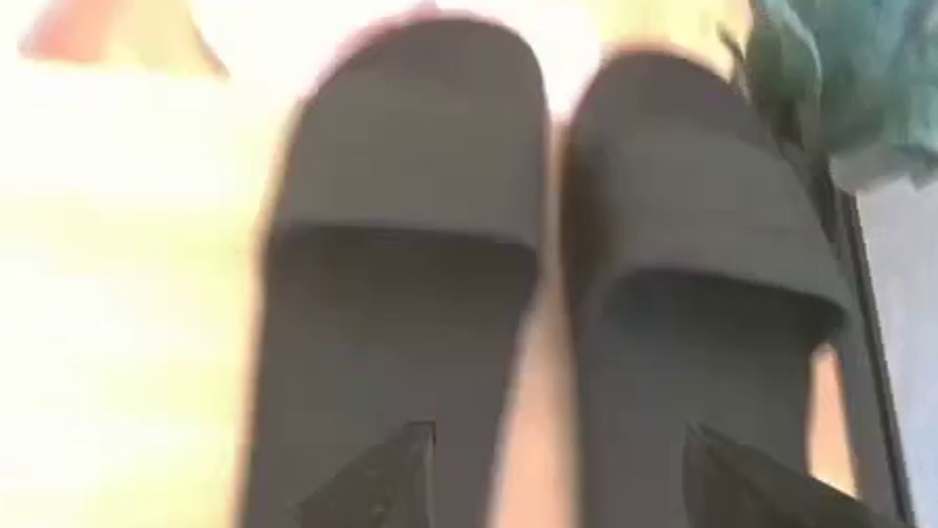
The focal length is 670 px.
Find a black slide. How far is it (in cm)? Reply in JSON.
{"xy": [700, 265], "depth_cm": 20.8}
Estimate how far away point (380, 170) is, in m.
0.211
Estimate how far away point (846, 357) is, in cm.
24.8
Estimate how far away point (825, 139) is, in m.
0.275
